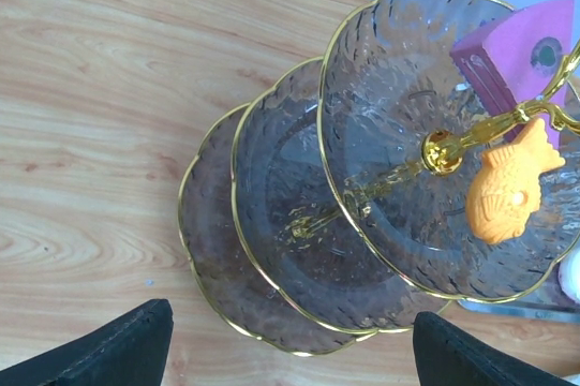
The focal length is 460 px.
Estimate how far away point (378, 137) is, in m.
0.222
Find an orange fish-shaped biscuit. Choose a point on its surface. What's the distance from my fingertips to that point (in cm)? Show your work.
Where the fingertips would meet: at (291, 316), depth ≈ 14.9 cm
Orange fish-shaped biscuit: at (504, 190), depth ≈ 22.2 cm
Forward = object depth - fingertip depth = 22.2 - 14.9 = 7.3 cm
Right of the fingertips ≈ 10.3 cm
Down from the fingertips ≈ -5.2 cm
Straight-line distance = √(forward² + right² + down²) = √(7.3² + 10.3² + (-5.2)²) = 13.7 cm
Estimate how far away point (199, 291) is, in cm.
41.3
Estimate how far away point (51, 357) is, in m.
0.095
